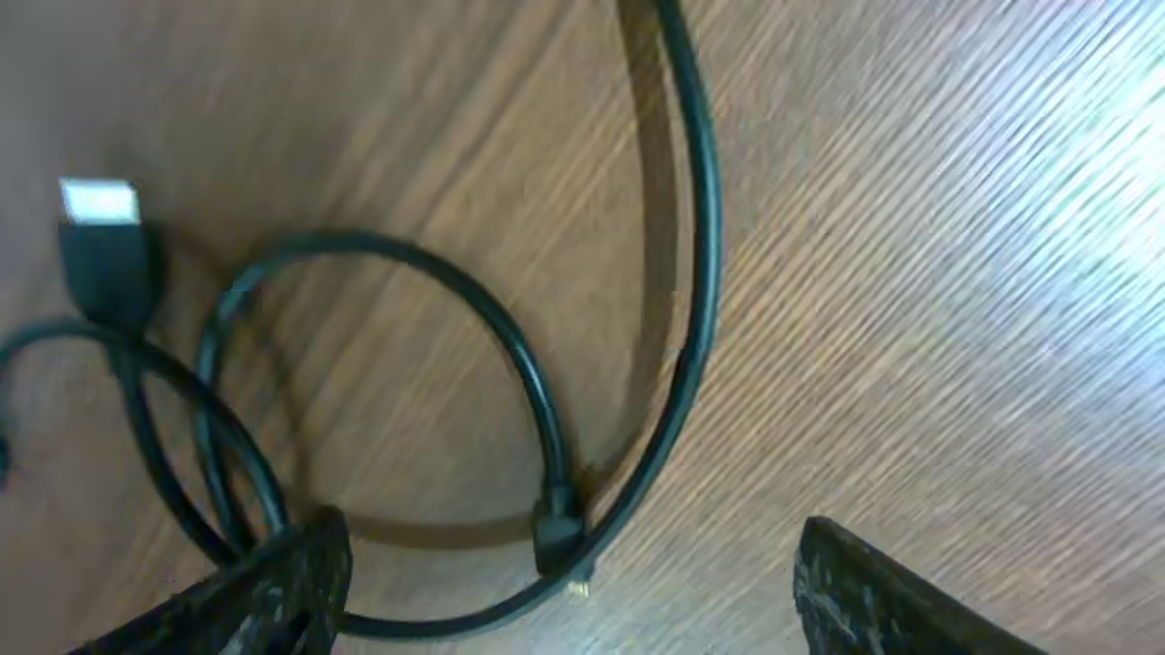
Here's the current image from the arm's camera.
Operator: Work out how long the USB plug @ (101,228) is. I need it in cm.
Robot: It's about 4.0 cm long.
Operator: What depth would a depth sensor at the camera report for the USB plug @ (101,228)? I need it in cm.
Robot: 15.6 cm from the camera.
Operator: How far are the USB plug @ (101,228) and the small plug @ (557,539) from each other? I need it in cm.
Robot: Roughly 14.8 cm.
